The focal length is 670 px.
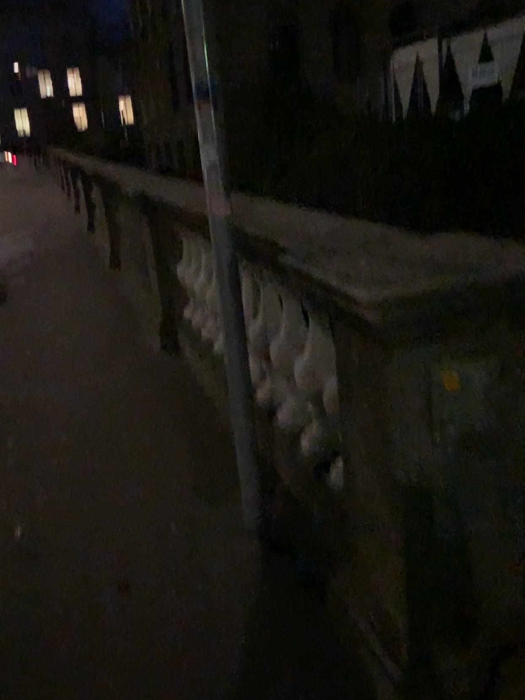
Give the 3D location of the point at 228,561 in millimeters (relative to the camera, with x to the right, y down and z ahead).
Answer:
(-114, 691, 2231)

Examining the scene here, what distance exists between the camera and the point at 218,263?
2.02 meters

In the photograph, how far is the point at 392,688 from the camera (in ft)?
5.41

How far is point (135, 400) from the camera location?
359 centimetres

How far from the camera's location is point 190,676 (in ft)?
5.91

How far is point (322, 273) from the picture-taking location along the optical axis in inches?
56.0

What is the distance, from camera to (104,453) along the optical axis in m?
3.04

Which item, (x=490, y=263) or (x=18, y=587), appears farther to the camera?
(x=18, y=587)

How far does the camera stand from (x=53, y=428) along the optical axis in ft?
11.0

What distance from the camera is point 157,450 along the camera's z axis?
9.88ft

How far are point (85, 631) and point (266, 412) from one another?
115 centimetres

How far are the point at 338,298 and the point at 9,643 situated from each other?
1.40m

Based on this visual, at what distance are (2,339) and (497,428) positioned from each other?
4137 mm

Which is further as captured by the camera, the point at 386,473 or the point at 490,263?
the point at 386,473

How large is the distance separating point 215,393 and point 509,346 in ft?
7.35

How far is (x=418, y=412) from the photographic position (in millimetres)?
1501

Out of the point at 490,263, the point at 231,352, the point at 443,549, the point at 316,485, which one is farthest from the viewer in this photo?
the point at 316,485

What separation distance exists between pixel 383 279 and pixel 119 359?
3156 mm

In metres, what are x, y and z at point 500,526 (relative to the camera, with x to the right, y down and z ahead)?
(0.58, 0.43, 1.69)

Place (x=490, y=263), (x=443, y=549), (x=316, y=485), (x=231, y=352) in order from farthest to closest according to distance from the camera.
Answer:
(x=316, y=485)
(x=231, y=352)
(x=443, y=549)
(x=490, y=263)

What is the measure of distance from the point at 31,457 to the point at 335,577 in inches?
68.6

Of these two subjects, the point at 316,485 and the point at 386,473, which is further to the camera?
the point at 316,485

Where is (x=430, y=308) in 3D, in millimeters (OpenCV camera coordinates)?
(355, -89, 1424)
